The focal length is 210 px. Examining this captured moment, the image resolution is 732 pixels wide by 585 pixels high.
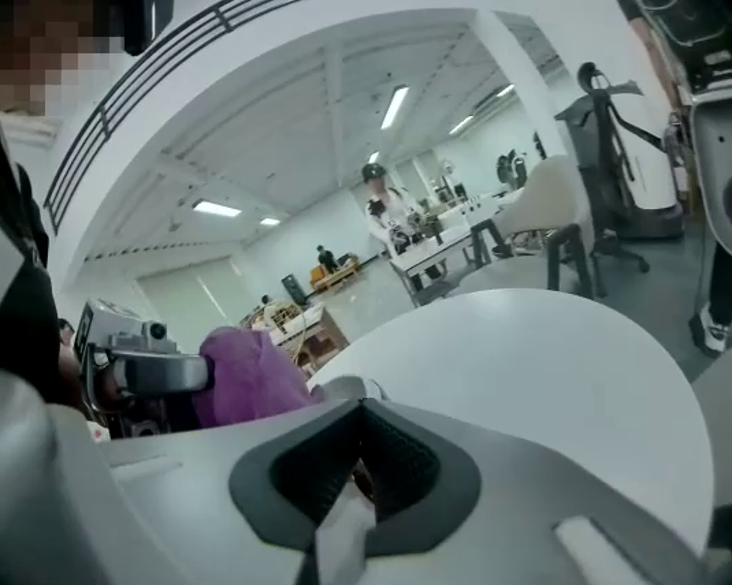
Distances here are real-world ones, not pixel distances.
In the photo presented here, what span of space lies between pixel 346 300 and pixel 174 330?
3316mm

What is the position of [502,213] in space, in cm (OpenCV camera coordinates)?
(61.9, -36.0, 81.7)

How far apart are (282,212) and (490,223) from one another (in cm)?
555.9

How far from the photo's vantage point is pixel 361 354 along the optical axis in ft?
1.25

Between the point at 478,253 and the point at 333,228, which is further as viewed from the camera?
the point at 333,228

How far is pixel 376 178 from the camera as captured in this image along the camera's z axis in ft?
5.03

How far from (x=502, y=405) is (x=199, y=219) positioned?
4.48 m

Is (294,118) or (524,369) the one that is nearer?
(524,369)

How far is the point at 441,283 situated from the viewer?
5.675 ft

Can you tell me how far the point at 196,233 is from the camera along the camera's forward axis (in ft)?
11.21

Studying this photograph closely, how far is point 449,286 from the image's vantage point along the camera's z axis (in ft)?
5.33

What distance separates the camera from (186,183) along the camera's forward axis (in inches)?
78.67

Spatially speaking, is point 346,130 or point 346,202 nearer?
point 346,130

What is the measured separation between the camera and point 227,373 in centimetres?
11.9

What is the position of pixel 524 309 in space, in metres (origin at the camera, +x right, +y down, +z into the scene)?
(0.213, 0.022, 0.239)

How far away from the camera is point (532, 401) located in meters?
0.14

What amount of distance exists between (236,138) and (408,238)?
7.706 feet

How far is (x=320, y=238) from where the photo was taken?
18.302 ft

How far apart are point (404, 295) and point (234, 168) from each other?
3143mm

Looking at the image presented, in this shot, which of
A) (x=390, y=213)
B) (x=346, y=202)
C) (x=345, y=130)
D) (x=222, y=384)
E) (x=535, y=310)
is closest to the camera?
(x=222, y=384)

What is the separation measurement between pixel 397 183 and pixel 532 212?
200.75 inches

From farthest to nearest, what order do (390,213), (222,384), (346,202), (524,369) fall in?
1. (346,202)
2. (390,213)
3. (524,369)
4. (222,384)

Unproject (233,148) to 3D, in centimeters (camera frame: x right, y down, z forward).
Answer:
(-164.2, -181.7, 203.5)
